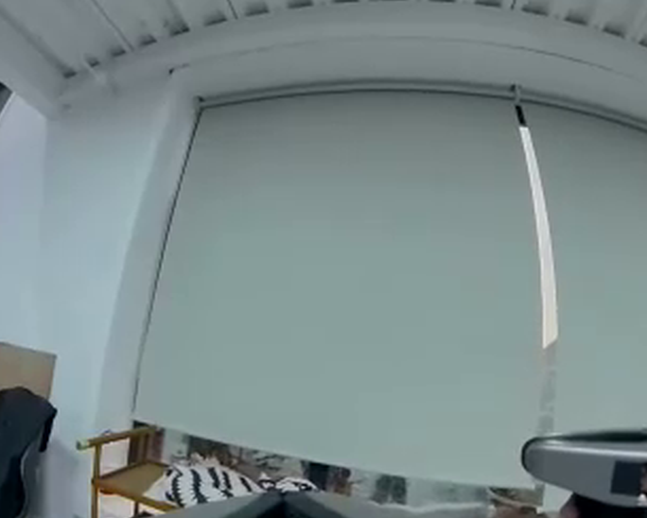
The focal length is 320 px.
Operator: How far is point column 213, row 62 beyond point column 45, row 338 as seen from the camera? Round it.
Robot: approximately 0.5 m
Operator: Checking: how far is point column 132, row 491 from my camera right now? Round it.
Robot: approximately 0.6 m
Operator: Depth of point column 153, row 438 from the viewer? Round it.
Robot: approximately 1.3 m
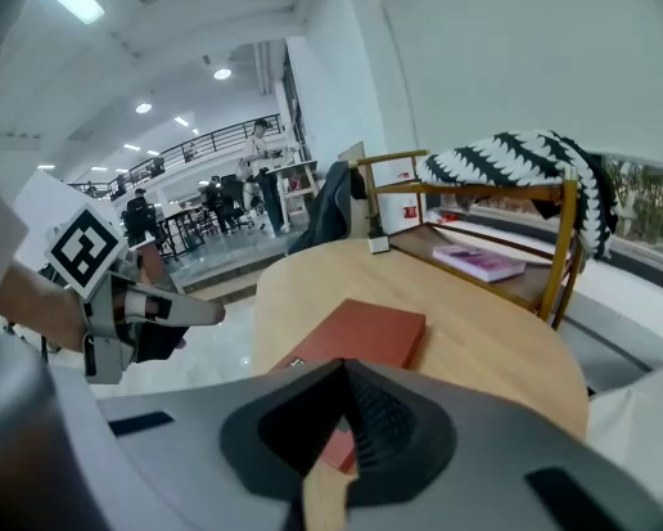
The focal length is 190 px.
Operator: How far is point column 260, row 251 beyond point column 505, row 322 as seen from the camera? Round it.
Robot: approximately 1.8 m
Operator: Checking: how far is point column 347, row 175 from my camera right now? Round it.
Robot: approximately 1.0 m
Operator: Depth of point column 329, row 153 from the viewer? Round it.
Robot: approximately 2.1 m
